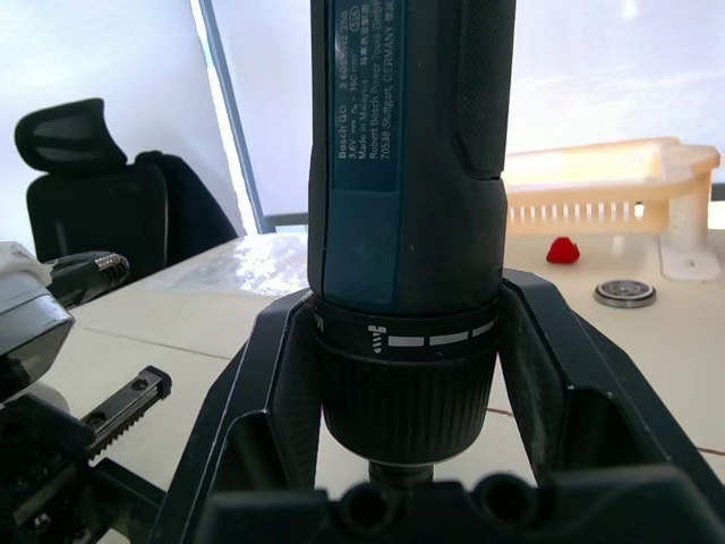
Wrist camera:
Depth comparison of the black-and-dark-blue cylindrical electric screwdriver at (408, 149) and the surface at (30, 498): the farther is the surface at (30, 498).
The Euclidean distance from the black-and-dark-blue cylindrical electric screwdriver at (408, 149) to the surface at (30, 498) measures 14.2 cm.
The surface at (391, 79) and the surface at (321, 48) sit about 1.4 cm from each other.
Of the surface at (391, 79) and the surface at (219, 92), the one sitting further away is the surface at (219, 92).
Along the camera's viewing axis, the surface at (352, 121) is 7.2 cm out.
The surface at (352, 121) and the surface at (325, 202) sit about 1.4 cm from each other.
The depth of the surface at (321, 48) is 7.2 cm.
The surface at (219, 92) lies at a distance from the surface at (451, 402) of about 109.9 cm.
